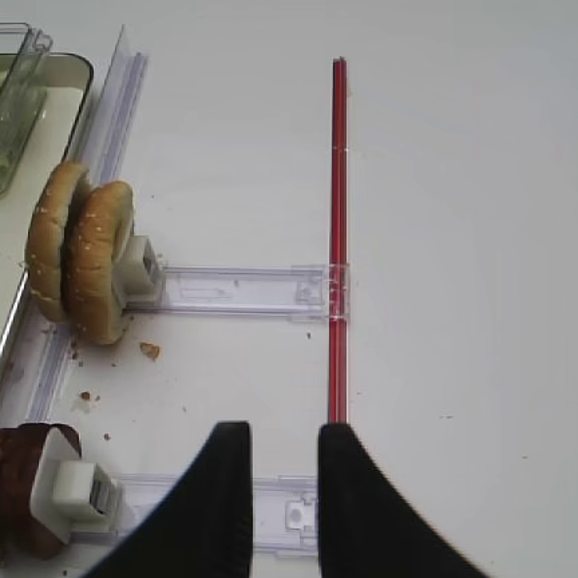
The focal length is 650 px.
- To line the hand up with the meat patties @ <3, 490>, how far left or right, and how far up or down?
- 11.9 centimetres left; 10.7 centimetres down.
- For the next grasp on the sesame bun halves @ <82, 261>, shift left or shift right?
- Left.
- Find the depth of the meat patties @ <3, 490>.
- 28.0 centimetres.
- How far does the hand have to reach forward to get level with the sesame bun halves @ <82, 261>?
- 21.4 centimetres.
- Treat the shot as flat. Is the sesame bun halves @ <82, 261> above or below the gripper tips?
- Above.
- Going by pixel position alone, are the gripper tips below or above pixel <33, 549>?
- Above.
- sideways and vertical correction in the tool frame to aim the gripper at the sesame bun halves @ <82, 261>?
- 10.1 centimetres left; 3.2 centimetres down.
